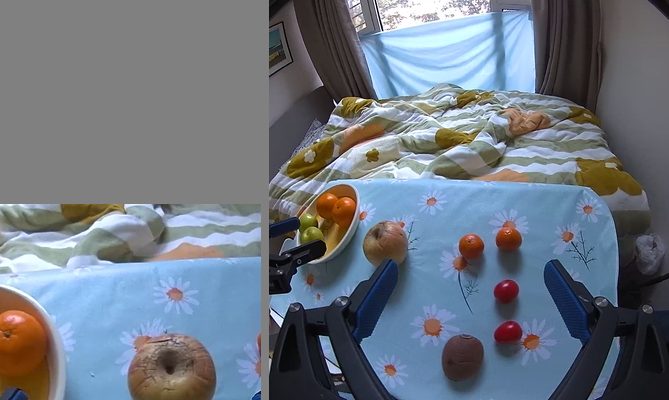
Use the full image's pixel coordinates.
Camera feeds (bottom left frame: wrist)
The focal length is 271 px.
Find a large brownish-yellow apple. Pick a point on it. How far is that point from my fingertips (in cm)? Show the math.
Where the fingertips would meet: at (140, 384), depth ≈ 13.1 cm
Large brownish-yellow apple: at (171, 379), depth ≈ 19.2 cm
Forward = object depth - fingertip depth = 19.2 - 13.1 = 6.1 cm
Right of the fingertips ≈ 2.3 cm
Down from the fingertips ≈ 1.3 cm
Distance = √(forward² + right² + down²) = √(6.1² + 2.3² + 1.3²) = 6.6 cm
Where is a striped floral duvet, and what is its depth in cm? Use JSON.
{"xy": [55, 204], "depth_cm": 62.2}
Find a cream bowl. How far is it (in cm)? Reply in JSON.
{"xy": [51, 327], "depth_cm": 23.0}
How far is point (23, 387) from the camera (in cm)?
22.4
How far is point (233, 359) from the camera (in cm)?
27.2
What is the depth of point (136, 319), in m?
0.288
